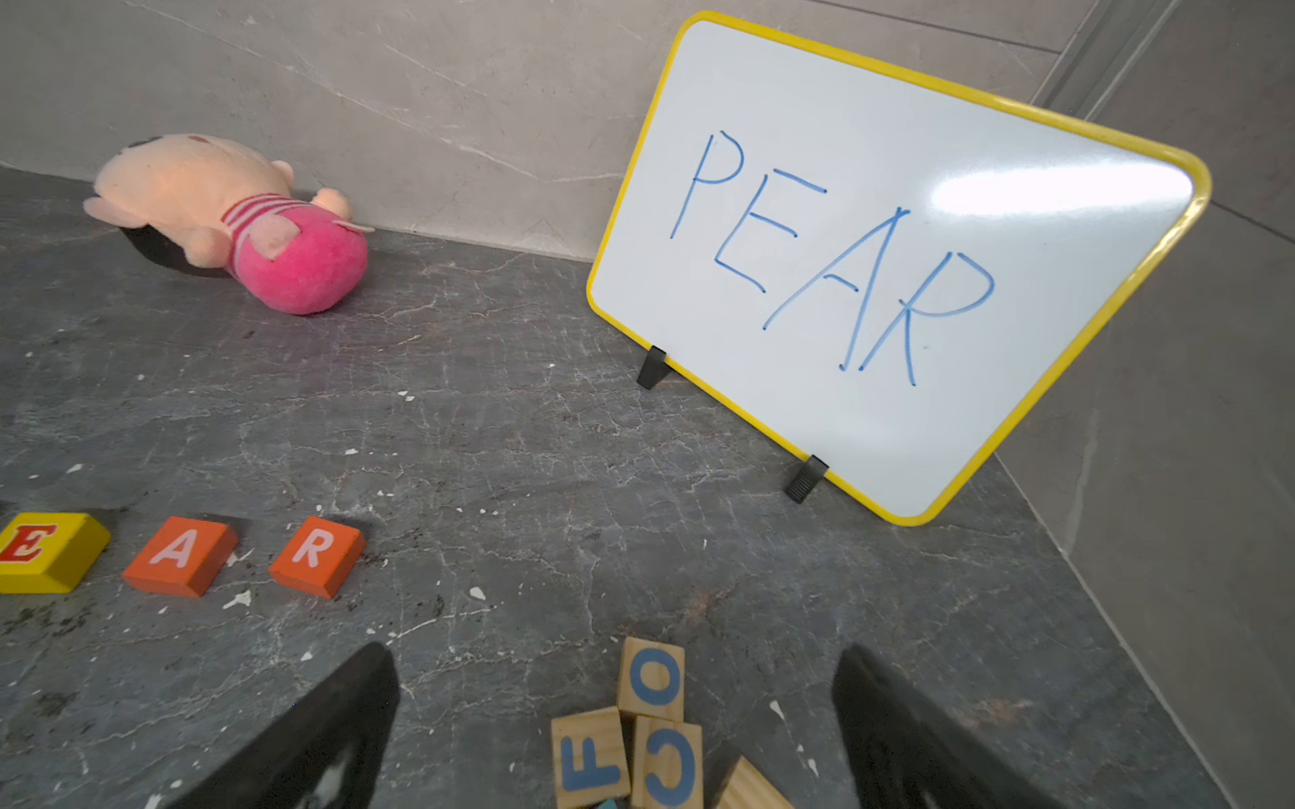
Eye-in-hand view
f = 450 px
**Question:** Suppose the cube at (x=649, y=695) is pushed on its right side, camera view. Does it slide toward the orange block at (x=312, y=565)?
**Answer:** yes

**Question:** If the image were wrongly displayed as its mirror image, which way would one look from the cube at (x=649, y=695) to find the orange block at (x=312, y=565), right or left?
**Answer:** right

